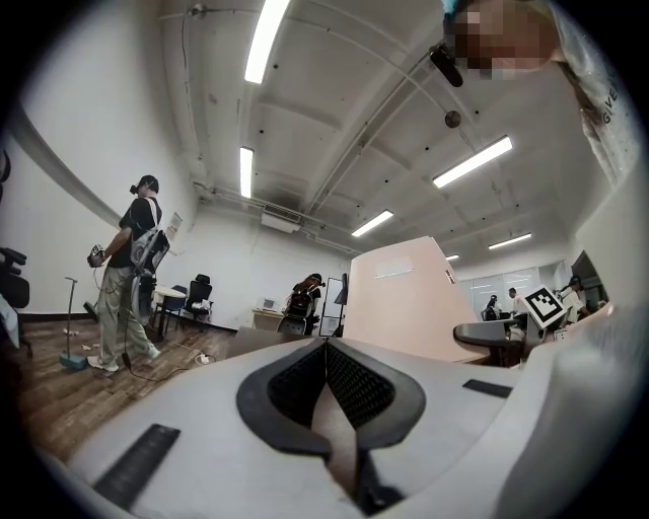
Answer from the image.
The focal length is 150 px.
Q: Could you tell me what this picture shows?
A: It is a fisheye view over a black gripper in a white-walled room, with several people, chairs and bright strip lights on the ceiling.
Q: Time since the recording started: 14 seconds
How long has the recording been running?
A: The recording has been running for 14 seconds.
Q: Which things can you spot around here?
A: I can see a black gripper, several people, office chairs, ceiling lights, a black-and-white patterned marker and a long-handled dustpan.
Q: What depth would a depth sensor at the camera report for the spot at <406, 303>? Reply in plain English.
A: 0.28 m, roughly.
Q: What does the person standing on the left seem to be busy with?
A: Working with a handheld device
